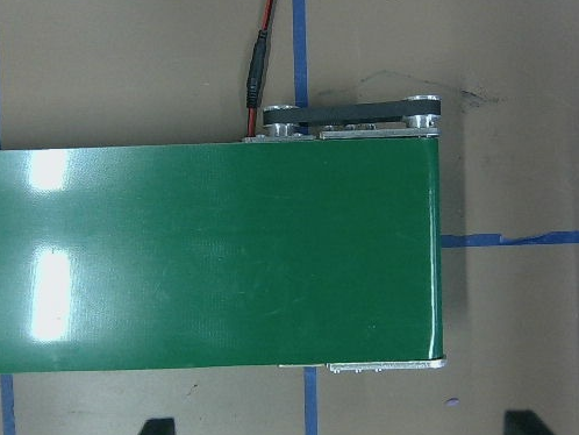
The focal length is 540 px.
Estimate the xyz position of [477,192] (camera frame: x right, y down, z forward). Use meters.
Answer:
(0.148, -0.020, 0.420)

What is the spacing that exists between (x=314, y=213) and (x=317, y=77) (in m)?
0.122

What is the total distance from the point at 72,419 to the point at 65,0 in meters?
0.329

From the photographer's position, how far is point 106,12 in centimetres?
41.8

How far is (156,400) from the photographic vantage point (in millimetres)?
428

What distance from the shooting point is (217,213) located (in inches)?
14.11

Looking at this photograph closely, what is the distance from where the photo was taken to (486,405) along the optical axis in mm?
427

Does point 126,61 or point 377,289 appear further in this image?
point 126,61

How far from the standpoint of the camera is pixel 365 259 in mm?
358

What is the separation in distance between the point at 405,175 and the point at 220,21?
0.622 feet

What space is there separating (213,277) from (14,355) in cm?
14.3

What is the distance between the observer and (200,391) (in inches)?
16.85

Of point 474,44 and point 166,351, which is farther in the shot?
point 474,44

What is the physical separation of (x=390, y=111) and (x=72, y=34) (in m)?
0.253

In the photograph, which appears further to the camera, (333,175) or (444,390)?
(444,390)

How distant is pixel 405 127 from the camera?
384mm

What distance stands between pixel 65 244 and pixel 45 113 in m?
0.123

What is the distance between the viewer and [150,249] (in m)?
0.360

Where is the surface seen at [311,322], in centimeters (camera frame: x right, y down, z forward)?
(1.4, 7.1, 35.9)

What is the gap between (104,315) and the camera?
0.361 meters

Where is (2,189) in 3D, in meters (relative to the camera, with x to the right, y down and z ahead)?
(-0.190, -0.019, 0.360)
